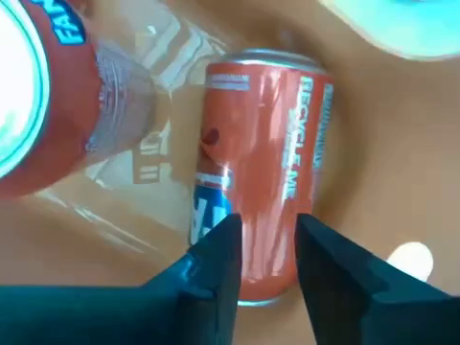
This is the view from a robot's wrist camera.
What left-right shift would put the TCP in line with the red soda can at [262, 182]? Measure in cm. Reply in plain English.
It's 0.3 cm right.

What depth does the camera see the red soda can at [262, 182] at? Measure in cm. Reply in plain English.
13.1 cm or so.

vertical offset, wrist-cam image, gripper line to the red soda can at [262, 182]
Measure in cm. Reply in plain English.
0.8 cm up.

